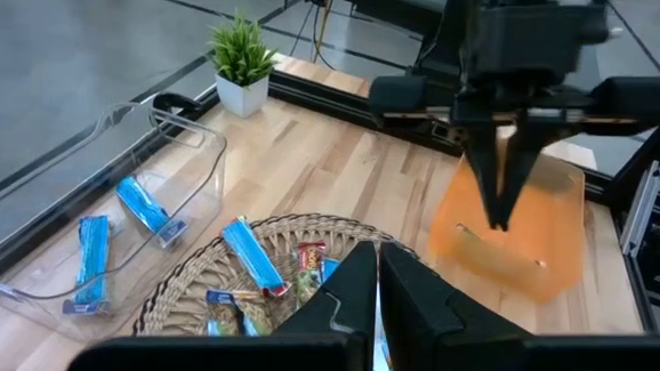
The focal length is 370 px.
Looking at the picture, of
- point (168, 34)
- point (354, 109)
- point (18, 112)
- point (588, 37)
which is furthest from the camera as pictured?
point (168, 34)

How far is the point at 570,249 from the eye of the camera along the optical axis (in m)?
0.467

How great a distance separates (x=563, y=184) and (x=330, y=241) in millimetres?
411

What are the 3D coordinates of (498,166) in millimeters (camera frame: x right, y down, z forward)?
(120, -14, 258)

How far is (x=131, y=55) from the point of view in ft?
8.303

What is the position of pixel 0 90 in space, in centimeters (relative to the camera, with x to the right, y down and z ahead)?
(-180.1, -51.8, 208.4)

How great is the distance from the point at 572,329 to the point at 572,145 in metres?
0.439

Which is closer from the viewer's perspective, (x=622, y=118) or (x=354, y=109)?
(x=622, y=118)

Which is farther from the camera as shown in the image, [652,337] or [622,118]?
[622,118]

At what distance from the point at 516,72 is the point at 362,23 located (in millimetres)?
3489

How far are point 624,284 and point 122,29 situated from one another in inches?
127.89

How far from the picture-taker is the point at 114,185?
0.511 meters

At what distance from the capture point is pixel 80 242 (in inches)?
17.46

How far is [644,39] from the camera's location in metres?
3.203

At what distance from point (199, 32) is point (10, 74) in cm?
121.3

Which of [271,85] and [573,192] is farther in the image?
[271,85]

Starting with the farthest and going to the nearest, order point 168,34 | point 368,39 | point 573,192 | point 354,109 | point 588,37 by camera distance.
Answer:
point 368,39
point 168,34
point 354,109
point 573,192
point 588,37

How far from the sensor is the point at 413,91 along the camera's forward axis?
0.249 metres

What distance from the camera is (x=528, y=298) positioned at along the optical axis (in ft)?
1.520

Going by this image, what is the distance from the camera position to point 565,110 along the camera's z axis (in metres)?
0.231

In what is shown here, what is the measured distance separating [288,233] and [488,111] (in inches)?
12.49

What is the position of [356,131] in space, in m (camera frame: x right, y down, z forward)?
(0.050, -0.098, 0.682)

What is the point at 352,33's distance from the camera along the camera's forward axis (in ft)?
10.498
